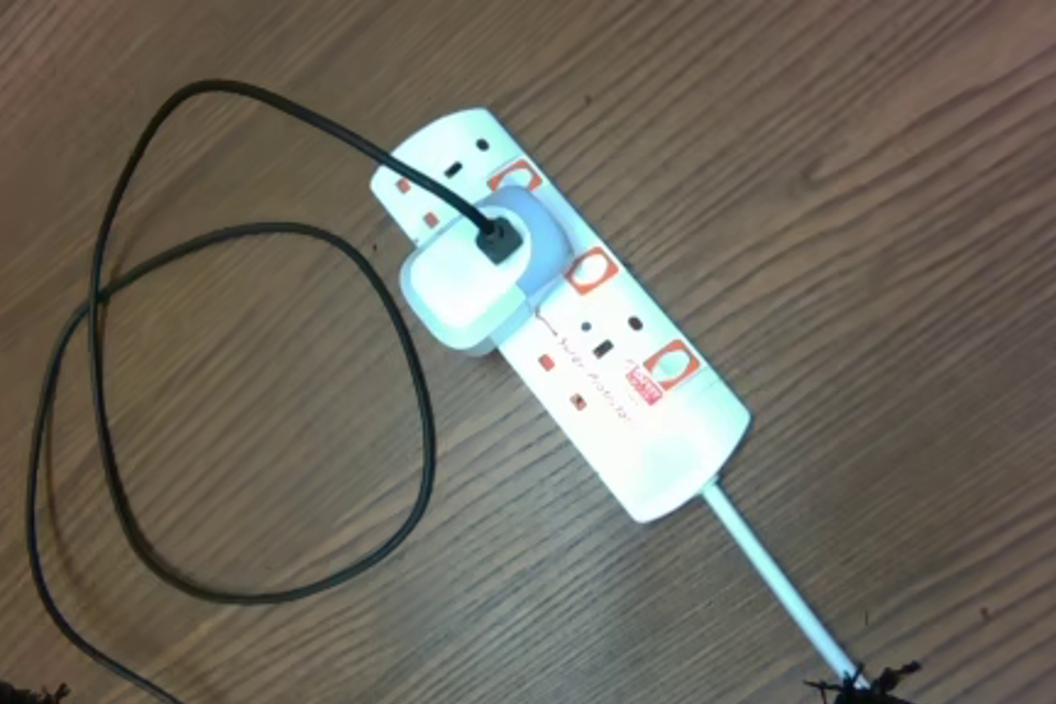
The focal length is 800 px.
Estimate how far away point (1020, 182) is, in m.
0.32
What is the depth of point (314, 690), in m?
0.40
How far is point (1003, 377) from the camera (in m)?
0.32
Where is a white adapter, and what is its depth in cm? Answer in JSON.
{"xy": [553, 304], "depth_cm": 34.6}
